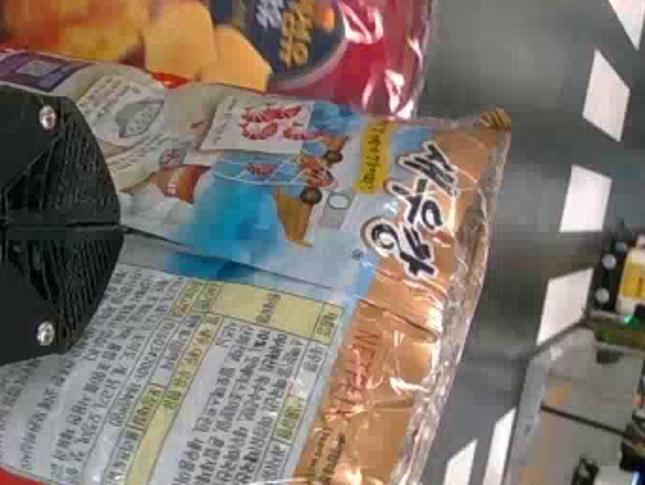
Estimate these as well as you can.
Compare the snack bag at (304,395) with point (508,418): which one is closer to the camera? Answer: The snack bag at (304,395), by the look of it.
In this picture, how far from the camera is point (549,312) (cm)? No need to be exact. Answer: Its depth is about 583 centimeters.
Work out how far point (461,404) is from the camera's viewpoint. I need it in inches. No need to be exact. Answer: Depth: 176 inches.
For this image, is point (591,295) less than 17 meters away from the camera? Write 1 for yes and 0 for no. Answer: 1
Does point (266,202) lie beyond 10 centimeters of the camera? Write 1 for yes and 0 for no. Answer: 1
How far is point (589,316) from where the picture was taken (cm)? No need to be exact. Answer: I'd estimate 693 centimeters.
